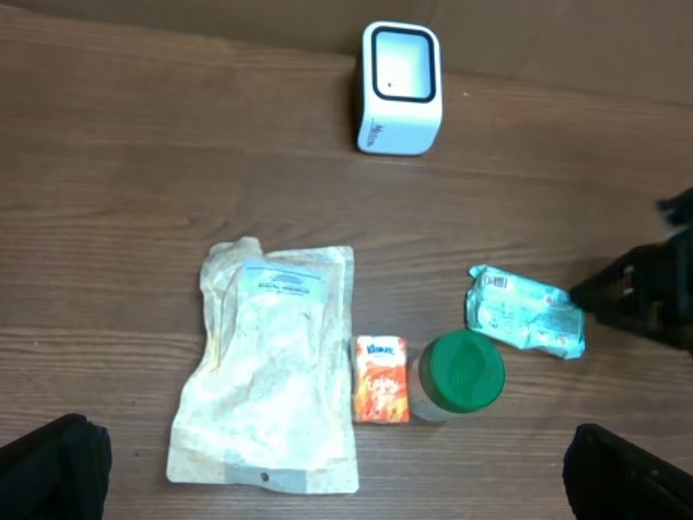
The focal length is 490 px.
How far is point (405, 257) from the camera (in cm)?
52.4
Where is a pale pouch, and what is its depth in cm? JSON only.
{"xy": [262, 433], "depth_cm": 40.3}
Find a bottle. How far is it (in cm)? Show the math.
Pixel: (456, 374)
Endpoints: (409, 387), (501, 360)
Size in pixels = sqrt((501 - 409)**2 + (387 - 360)**2) = 96 px
Physical size ~ 8.0 cm
Depth = focal length * physical size / size in pixels = 490 * 8.0 / 96 = 40.8 cm
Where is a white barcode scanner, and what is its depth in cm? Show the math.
Pixel: (399, 66)
Endpoints: (357, 87), (441, 87)
Size in pixels = 441 - 357 = 84 px
Physical size ~ 9.3 cm
Depth = focal length * physical size / size in pixels = 490 * 9.3 / 84 = 54.2 cm
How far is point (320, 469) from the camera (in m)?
0.41
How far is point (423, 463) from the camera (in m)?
0.44
